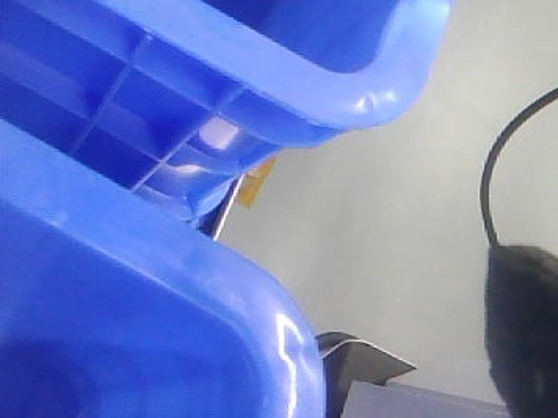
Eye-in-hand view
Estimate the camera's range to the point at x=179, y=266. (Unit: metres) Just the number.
0.161

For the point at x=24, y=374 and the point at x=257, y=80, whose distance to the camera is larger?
point at x=24, y=374

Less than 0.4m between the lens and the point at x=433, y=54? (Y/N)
Y

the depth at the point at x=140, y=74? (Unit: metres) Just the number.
0.202

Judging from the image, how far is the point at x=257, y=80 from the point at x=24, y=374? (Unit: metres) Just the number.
0.168

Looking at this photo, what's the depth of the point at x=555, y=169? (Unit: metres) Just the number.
1.438

